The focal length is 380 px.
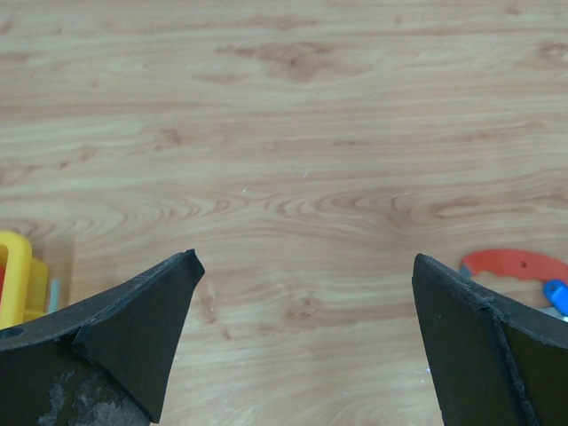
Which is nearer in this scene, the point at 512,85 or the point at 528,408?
the point at 528,408

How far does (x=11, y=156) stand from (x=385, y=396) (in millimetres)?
434

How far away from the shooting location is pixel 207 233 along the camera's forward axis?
377 millimetres

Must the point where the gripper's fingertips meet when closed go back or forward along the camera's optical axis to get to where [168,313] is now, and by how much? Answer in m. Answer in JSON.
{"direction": "back", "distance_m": 0.025}

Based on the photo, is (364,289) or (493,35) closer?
(364,289)

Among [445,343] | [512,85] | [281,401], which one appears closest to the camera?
[445,343]

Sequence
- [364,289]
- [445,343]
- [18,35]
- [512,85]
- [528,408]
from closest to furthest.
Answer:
[528,408] < [445,343] < [364,289] < [512,85] < [18,35]

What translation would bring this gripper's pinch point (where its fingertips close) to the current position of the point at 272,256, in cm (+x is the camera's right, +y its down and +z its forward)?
(-1.7, 2.2, 22.0)

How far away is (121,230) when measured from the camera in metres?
0.379

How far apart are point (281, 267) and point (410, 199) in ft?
0.485

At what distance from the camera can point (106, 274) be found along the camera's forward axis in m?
0.365

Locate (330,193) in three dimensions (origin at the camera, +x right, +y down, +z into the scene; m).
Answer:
(0.048, -0.020, 0.389)

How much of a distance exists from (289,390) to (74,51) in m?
0.432

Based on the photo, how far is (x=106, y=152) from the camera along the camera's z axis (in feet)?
1.332

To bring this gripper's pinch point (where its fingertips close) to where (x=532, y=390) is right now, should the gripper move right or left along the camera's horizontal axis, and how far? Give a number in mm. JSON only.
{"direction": "right", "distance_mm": 40}

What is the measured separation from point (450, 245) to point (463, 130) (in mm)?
133

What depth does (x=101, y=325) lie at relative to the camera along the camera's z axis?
0.084 metres

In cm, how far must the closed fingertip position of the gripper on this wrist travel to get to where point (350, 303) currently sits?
22.1

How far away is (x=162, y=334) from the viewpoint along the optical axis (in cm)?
11.9

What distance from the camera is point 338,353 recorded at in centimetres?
33.9

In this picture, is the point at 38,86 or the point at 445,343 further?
the point at 38,86

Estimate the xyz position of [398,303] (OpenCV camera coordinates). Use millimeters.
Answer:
(107, 85, 352)

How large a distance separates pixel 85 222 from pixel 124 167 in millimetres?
66

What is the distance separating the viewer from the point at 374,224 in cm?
37.7

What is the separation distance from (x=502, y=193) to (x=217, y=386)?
336mm

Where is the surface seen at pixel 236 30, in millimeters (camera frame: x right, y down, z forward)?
(-56, -215, 456)

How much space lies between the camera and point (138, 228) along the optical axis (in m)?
0.380
